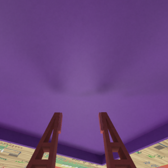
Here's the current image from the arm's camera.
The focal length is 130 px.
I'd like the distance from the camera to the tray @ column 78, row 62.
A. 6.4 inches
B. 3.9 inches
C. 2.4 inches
B
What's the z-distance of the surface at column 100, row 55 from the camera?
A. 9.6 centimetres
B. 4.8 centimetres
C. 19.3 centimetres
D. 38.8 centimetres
A
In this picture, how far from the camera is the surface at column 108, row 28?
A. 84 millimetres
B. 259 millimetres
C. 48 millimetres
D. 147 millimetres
A
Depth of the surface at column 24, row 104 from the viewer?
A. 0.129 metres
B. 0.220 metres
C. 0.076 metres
A
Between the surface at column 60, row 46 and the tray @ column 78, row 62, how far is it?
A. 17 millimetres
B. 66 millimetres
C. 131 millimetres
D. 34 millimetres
A
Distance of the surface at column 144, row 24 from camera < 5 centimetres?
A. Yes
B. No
B
